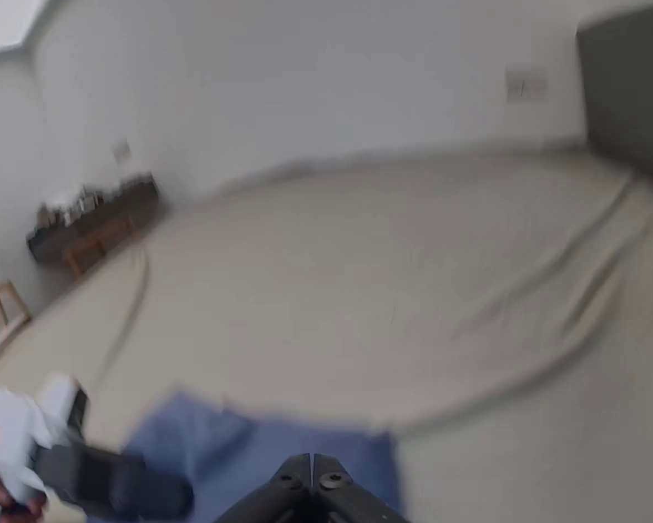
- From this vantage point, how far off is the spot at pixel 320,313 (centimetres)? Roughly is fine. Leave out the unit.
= 47
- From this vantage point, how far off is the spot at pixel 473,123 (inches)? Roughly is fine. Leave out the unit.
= 46
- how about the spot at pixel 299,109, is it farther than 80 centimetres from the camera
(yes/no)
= yes
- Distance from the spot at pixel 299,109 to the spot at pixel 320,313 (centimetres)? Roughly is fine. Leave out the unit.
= 117
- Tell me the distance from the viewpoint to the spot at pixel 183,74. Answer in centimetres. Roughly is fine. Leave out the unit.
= 139
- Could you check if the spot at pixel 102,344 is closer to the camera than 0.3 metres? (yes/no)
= no
